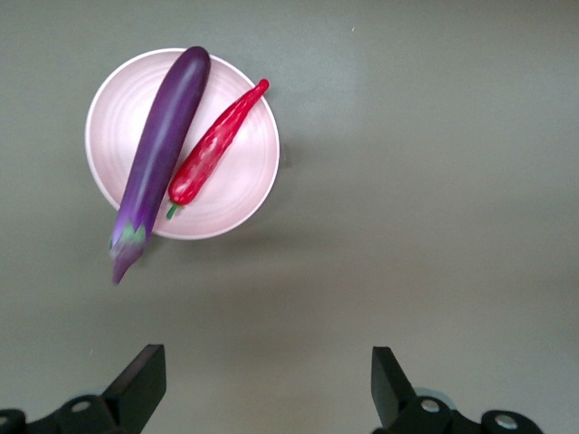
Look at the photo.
### In the camera's frame, what displacement brings the chili at column 213, row 149 to where the plate at column 244, row 184 is? Give left/right, up/down and forward/back. (Unit: centimetres)
right by 3.0 cm; down by 3.4 cm; forward by 3.4 cm

### the move from the eggplant at column 163, row 145 to the plate at column 244, row 184 in camera left/right, up/down, forward/back? (Unit: centimetres)
right by 7.1 cm; down by 3.2 cm; forward by 6.6 cm

